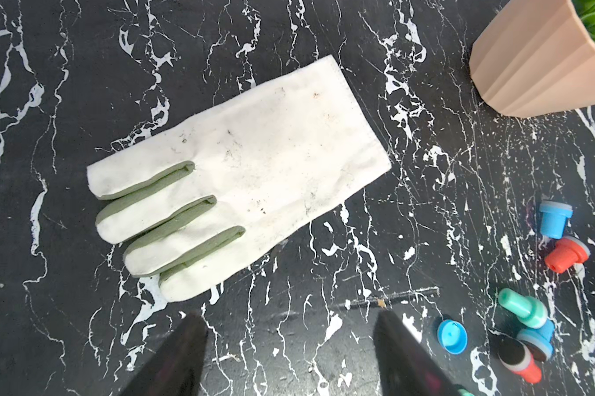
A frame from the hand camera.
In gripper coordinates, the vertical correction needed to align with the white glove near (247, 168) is 4 centimeters down.
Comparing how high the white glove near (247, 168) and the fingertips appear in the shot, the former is higher.
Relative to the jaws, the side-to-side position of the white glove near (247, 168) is 4 centimeters to the left.
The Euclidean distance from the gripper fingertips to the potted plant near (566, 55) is 29 centimeters.
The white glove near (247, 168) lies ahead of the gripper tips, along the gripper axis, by 18 centimeters.
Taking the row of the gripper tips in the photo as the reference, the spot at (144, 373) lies below it.
